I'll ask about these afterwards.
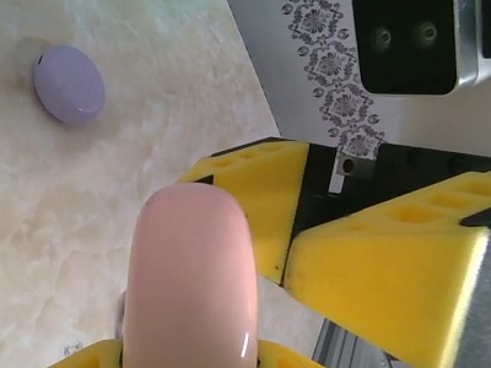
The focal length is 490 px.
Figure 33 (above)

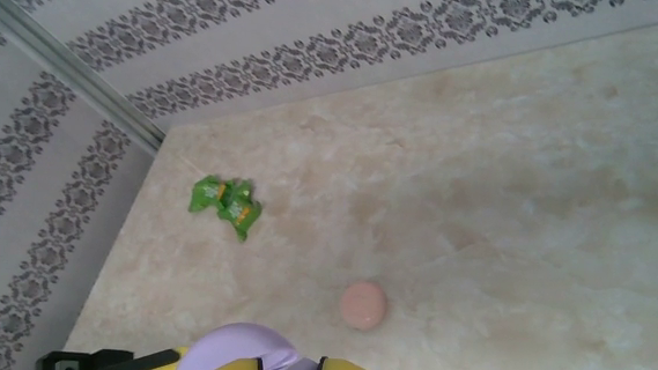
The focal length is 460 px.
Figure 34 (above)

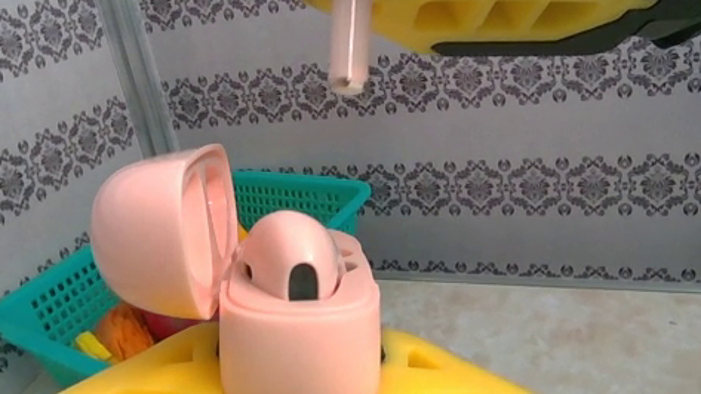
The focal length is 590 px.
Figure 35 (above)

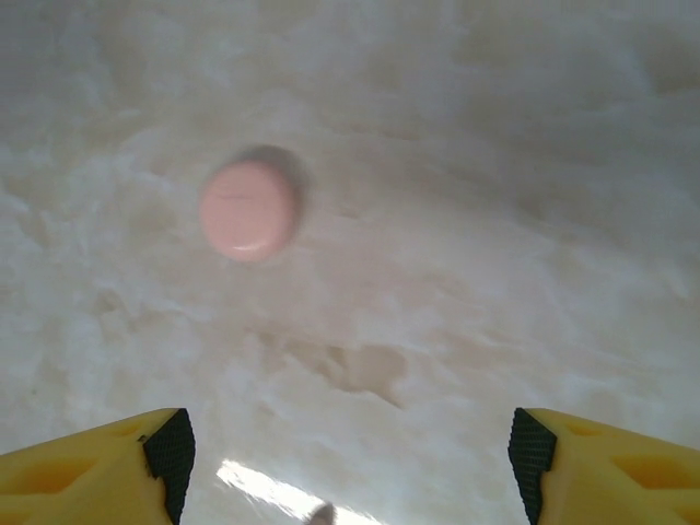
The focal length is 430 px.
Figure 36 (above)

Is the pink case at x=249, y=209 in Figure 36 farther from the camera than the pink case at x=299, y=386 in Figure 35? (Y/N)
Y
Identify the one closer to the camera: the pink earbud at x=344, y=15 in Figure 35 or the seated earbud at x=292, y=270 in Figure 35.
the seated earbud
